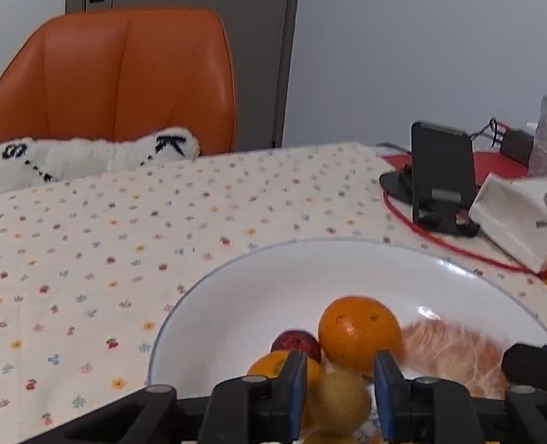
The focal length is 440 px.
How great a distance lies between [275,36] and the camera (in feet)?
5.483

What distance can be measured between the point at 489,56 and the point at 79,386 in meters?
0.993

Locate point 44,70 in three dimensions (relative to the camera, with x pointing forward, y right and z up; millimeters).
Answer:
(676, -417, 272)

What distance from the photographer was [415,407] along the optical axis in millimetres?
95

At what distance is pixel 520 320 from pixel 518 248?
0.415ft

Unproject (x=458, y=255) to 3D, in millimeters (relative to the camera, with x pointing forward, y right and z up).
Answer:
(335, 150, -26)

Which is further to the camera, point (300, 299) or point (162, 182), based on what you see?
point (162, 182)

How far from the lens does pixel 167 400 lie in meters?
0.093

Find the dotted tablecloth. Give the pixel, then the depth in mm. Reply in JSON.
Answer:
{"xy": [53, 264], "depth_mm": 301}

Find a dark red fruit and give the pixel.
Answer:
(296, 341)

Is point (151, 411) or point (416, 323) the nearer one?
point (151, 411)

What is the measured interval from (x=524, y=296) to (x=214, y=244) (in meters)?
0.240

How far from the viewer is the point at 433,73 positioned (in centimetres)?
103.4

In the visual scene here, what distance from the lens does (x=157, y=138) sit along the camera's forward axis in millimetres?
642

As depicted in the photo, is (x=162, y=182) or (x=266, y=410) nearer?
(x=266, y=410)

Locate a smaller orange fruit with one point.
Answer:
(269, 367)

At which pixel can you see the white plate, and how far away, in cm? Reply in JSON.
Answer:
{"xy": [242, 293], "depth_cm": 23.9}

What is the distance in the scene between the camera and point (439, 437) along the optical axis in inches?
2.78

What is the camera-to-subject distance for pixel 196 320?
214 mm

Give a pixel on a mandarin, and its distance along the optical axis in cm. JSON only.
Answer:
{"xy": [360, 333], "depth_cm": 20.3}

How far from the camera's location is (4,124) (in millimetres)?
652

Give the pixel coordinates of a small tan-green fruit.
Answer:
(343, 403)

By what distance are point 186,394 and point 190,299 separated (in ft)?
0.172
